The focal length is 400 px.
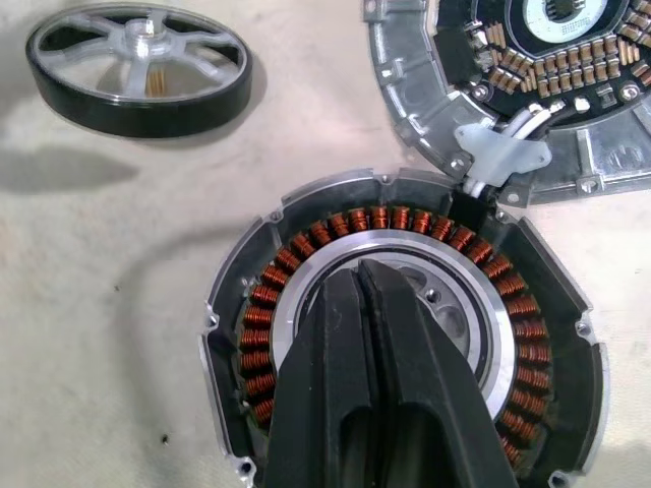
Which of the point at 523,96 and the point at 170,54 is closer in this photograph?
the point at 523,96

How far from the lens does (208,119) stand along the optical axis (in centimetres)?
16.6

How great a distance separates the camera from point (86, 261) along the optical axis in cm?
15.2

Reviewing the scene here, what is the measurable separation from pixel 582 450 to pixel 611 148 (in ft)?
0.244

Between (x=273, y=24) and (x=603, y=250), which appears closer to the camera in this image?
(x=603, y=250)

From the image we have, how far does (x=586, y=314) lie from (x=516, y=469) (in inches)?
1.69

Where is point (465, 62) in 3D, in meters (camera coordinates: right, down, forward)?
(0.040, -0.050, 0.111)

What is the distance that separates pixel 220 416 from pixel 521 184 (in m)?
0.101

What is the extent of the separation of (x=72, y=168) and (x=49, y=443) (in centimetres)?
11.1

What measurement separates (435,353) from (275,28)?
210mm

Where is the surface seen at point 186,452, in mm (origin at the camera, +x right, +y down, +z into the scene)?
(-40, 61, 116)

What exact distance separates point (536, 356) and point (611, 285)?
0.052 metres

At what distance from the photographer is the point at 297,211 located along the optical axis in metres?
0.123

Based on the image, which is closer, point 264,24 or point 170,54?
point 170,54

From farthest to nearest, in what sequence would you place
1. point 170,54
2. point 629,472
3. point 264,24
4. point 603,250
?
point 264,24
point 170,54
point 603,250
point 629,472

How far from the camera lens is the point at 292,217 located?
122 mm

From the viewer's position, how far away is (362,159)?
16.5 centimetres

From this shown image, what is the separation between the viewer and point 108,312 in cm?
14.0

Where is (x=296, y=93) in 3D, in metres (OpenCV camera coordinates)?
(-0.012, -0.072, 0.191)

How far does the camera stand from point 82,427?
12.2 cm

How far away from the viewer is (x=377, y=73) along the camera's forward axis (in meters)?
0.121

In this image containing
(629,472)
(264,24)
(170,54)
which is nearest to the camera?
(629,472)

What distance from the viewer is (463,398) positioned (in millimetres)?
60
